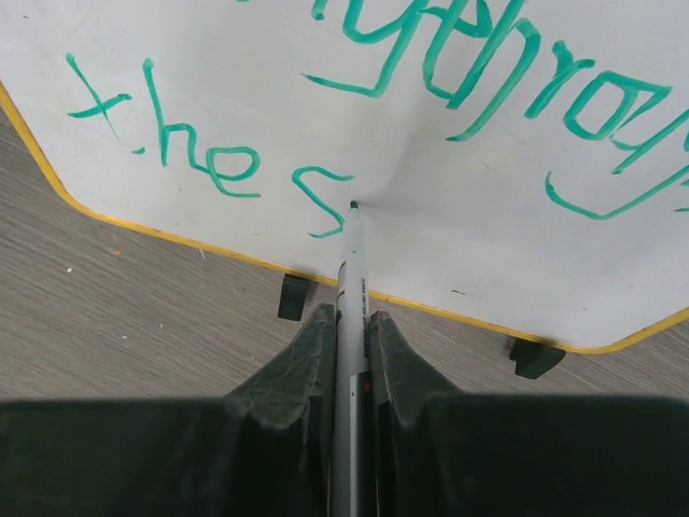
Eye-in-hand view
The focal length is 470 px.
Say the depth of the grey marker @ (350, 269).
The depth is 15.1 cm.
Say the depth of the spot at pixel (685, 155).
The depth is 12.4 cm.
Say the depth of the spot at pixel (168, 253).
The depth is 27.4 cm.
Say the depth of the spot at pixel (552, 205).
The depth is 15.2 cm.
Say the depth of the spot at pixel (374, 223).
The depth is 18.7 cm.
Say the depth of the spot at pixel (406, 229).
The depth is 18.5 cm.
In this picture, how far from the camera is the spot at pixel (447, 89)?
12.5 cm or so.
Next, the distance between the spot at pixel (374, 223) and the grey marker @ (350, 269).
My estimate is 4.1 cm.
